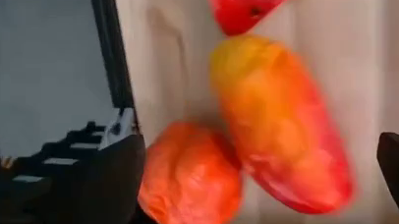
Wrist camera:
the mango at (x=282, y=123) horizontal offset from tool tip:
14 mm to the right
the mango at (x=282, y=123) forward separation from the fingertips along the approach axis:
54 mm
